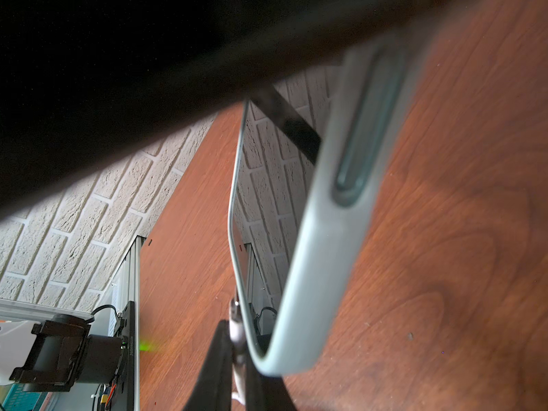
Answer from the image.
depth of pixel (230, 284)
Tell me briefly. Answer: The depth is 260 mm.
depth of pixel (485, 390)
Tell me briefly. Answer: The depth is 116 mm.
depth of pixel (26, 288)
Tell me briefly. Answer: The depth is 513 mm.
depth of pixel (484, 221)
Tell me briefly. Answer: The depth is 138 mm.
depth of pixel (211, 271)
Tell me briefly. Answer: The depth is 296 mm.
